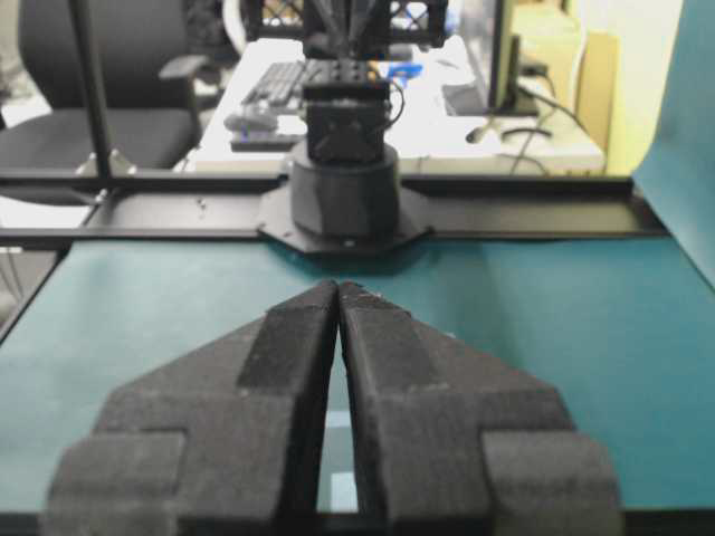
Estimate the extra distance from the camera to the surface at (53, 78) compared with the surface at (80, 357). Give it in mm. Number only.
1284
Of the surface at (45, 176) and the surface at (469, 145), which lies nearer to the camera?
surface at (45, 176)
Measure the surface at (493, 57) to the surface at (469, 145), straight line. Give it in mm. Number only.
162
